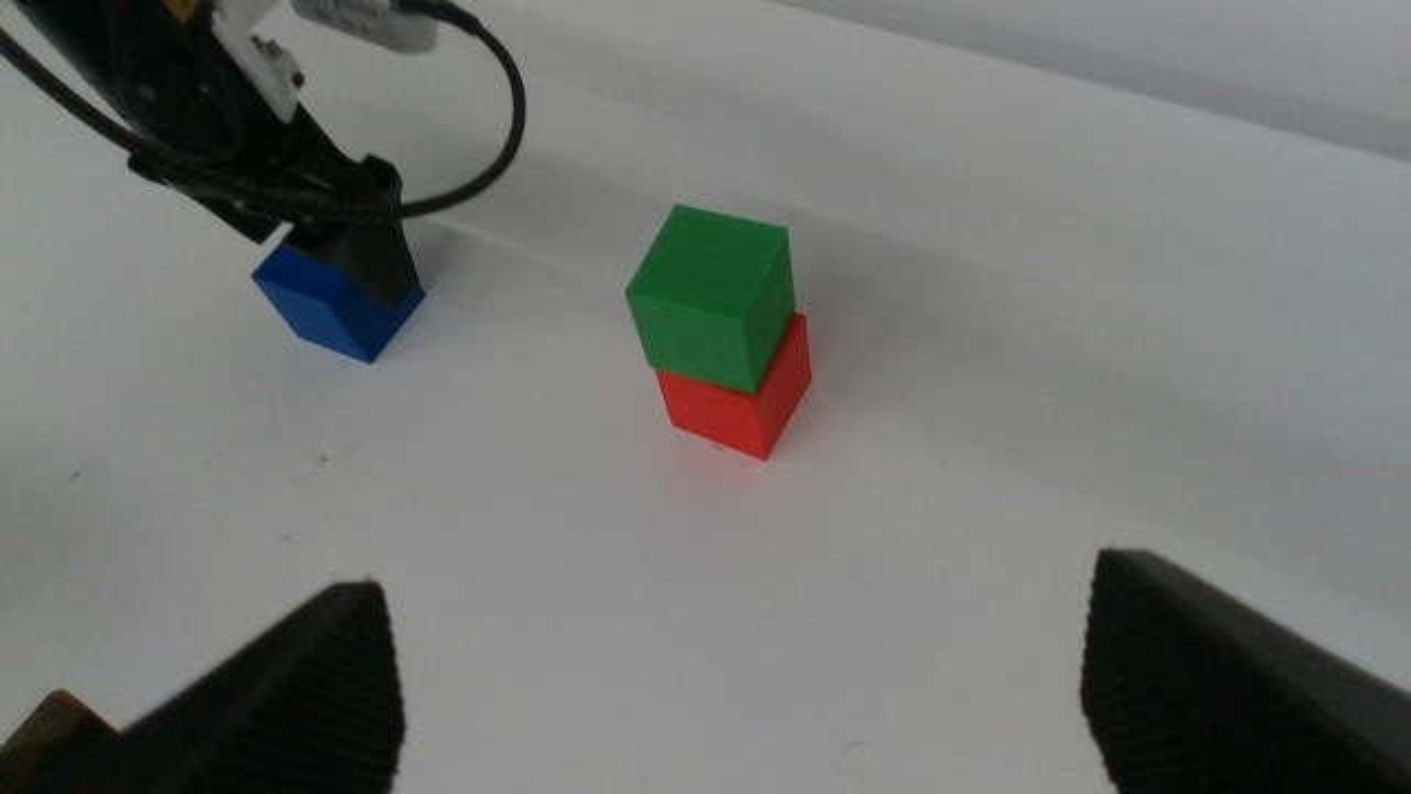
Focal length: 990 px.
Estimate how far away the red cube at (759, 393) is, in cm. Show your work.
Actual size ≈ 6.2 cm
Edge pixels: (681, 427), (809, 373)
Size in the image = √((809 − 681)² + (427 − 373)²) = 139 px
Depth = focal length × actual size / size in the image = 990 × 6.2 / 139 = 44.2 cm
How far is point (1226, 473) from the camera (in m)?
0.409
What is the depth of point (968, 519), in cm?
41.2
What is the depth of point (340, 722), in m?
0.102
